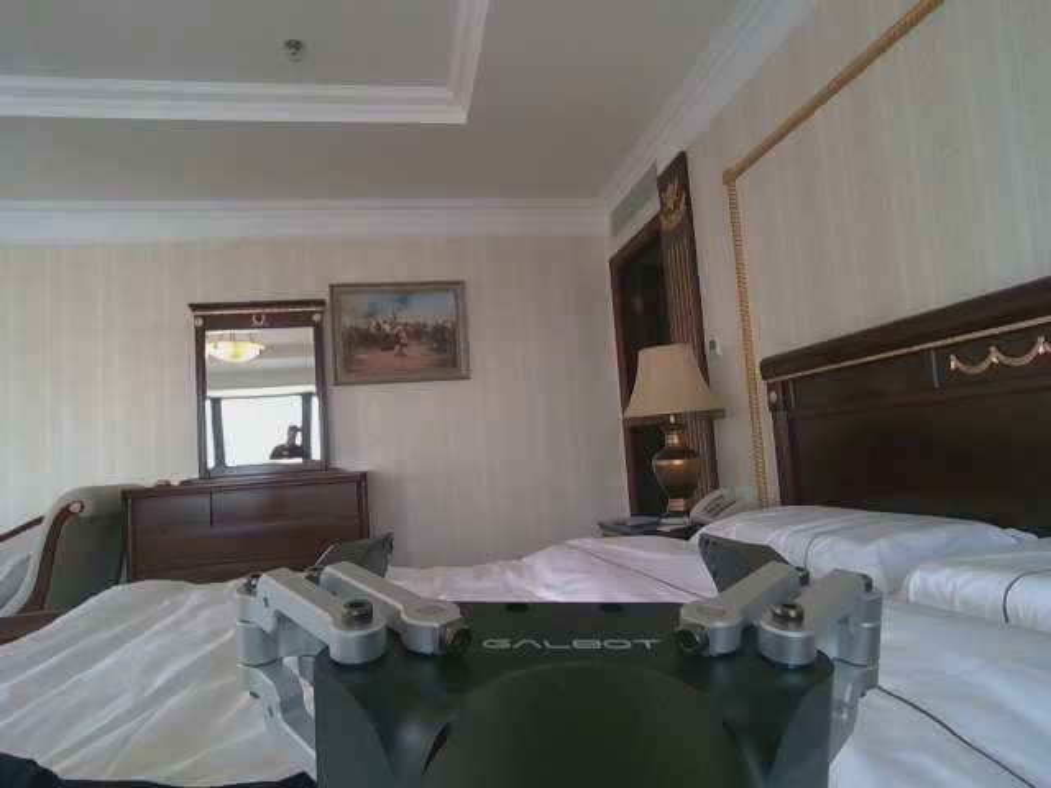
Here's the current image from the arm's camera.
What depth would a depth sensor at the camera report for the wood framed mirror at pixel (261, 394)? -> 3628 mm.
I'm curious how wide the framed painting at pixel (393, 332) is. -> 769 mm.
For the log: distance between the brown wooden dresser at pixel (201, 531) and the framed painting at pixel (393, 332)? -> 1491 mm.
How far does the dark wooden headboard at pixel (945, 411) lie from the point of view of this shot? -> 1576 mm.
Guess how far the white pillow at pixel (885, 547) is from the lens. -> 1352 mm.
